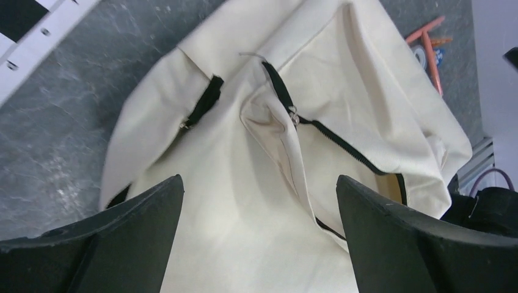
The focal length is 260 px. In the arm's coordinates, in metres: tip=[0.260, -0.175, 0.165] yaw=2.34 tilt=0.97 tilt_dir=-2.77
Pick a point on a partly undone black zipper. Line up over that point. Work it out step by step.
Partly undone black zipper: pixel (279, 86)
Spot straight below the gripper: (209, 167)
Offset right in the picture ≈ 0.055 m
Offset up in the picture ≈ 0.070 m
Picture right, in the arm's axes = (cos(yaw), sin(yaw)) = (cos(2.34), sin(2.34)) = (-0.696, 0.718)
Picture up, in the arm's axes = (-sin(yaw), cos(yaw)) = (-0.718, -0.696)
Move = offset right × picture right + offset up × picture up = 0.055 × (-0.696, 0.718) + 0.070 × (-0.718, -0.696) = (-0.089, -0.009) m
Target = tip + move = (0.260, -0.175) + (-0.089, -0.009) = (0.171, -0.184) m
Length of the move = √((-0.089)² + (-0.009)²) = 0.089 m
Lined up to begin with (within 0.02 m)? 0.089 ≥ 0.02, so no
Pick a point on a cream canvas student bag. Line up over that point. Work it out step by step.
Cream canvas student bag: pixel (270, 121)
Spot straight below the gripper: (209, 167)
Offset right in the picture ≈ 0.047 m
Offset up in the picture ≈ 0.040 m
Picture right, in the arm's axes = (cos(yaw), sin(yaw)) = (cos(2.34), sin(2.34)) = (-0.696, 0.718)
Picture up, in the arm's axes = (-sin(yaw), cos(yaw)) = (-0.718, -0.696)
Move = offset right × picture right + offset up × picture up = 0.047 × (-0.696, 0.718) + 0.040 × (-0.718, -0.696) = (-0.061, 0.006) m
Target = tip + move = (0.260, -0.175) + (-0.061, 0.006) = (0.199, -0.169) m
Length of the move = √((-0.061)² + 0.006²) = 0.061 m
Lined up to begin with (within 0.02 m)? 0.061 ≥ 0.02, so no
